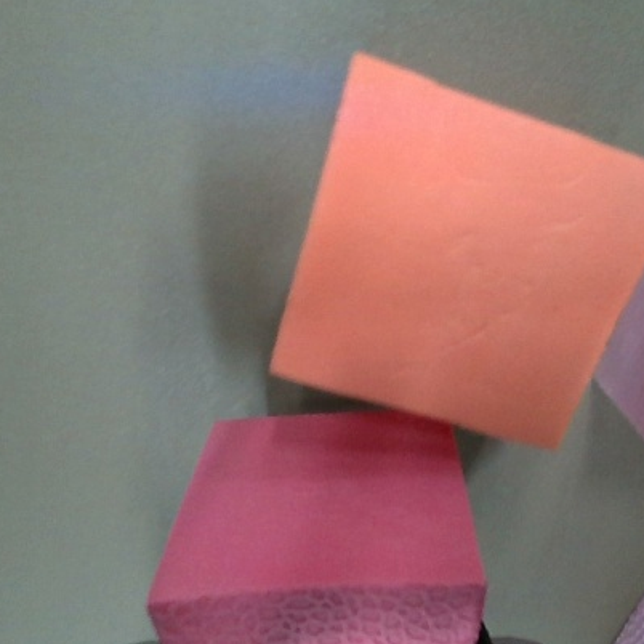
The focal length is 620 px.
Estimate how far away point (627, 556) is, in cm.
21.9
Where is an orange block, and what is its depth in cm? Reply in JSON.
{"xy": [481, 236], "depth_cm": 10.7}
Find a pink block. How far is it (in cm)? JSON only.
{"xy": [317, 591], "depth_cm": 10.9}
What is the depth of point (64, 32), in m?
0.149
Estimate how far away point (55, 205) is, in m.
0.166
